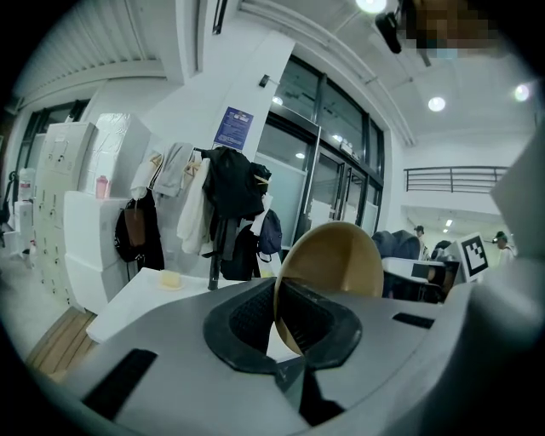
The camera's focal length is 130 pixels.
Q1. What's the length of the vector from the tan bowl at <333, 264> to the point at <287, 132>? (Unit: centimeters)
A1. 218.2 centimeters

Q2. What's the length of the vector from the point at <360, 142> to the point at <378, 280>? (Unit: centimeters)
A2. 377.6 centimeters

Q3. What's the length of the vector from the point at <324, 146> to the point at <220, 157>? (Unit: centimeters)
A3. 187.3 centimeters

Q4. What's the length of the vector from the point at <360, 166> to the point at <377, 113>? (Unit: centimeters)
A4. 208.6 centimeters

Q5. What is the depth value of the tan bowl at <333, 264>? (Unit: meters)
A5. The camera is 0.125 meters from the tan bowl at <333, 264>.

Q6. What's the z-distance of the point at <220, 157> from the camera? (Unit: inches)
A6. It's 33.5 inches away.

